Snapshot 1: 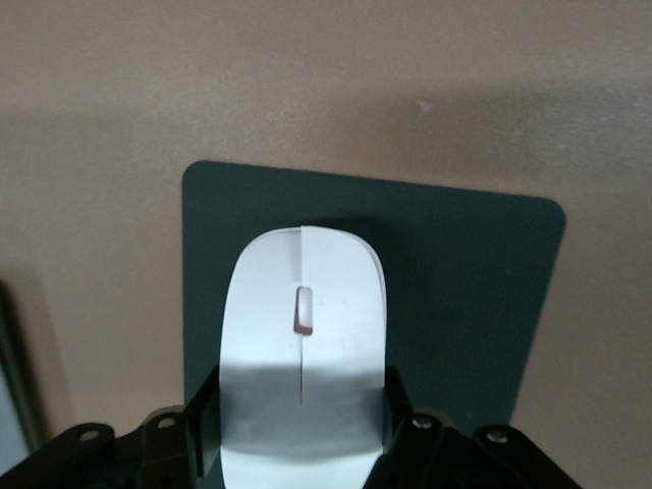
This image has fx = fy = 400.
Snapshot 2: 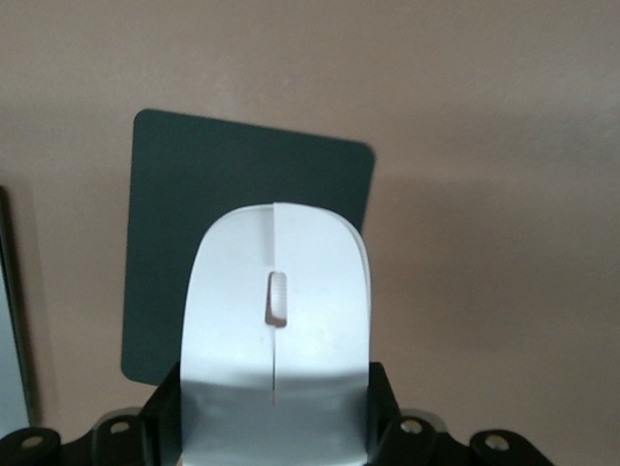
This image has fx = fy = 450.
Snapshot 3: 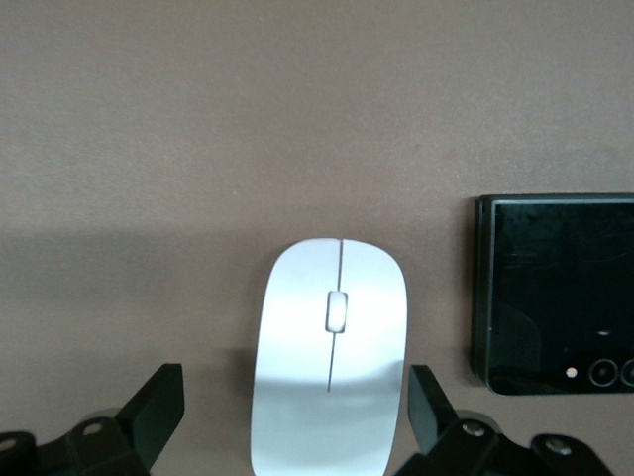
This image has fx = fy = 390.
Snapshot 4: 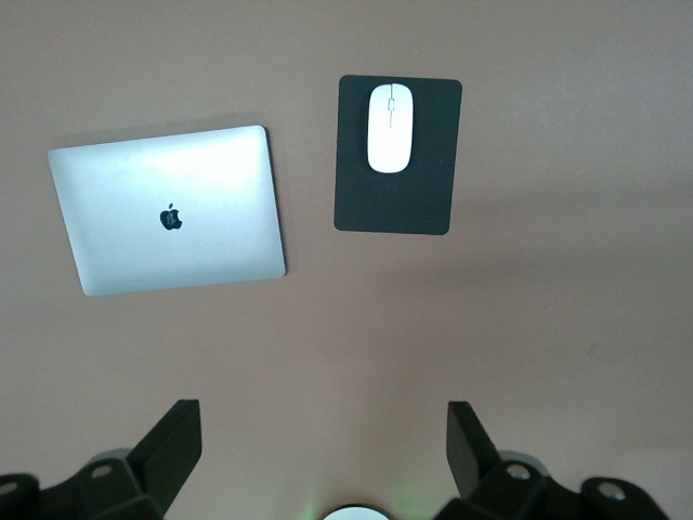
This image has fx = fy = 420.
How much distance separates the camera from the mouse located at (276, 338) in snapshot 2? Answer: 13.4 cm
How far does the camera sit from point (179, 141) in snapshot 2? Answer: 29.9 cm
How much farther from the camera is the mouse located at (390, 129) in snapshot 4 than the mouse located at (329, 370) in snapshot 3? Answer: 40.8 cm
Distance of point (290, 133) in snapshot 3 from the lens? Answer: 15.8 cm
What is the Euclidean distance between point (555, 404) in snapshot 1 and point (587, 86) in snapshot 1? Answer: 14.0 cm
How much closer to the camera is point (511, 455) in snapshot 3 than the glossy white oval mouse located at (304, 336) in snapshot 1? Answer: 2.5 cm
